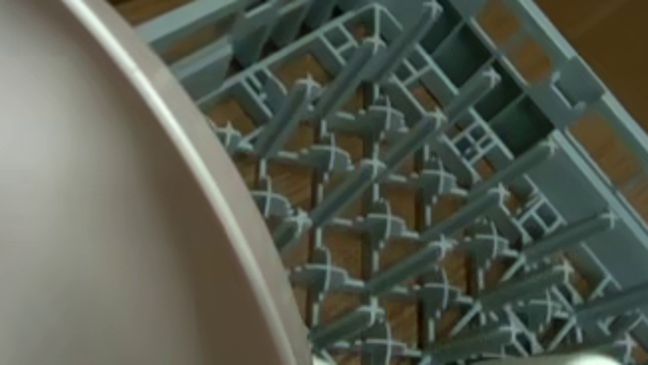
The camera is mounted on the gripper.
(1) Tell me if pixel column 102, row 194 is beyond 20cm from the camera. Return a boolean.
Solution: false
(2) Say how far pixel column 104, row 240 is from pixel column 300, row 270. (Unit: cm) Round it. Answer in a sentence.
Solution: I get 26cm.
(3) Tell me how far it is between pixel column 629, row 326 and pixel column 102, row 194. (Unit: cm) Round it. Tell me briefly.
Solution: Best guess: 41cm.
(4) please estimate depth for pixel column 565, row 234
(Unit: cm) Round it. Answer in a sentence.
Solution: Its depth is about 41cm.
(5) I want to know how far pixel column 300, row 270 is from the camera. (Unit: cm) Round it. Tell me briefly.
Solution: 36cm from the camera.
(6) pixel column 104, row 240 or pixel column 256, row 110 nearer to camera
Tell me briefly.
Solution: Pixel column 104, row 240, by the look of it.
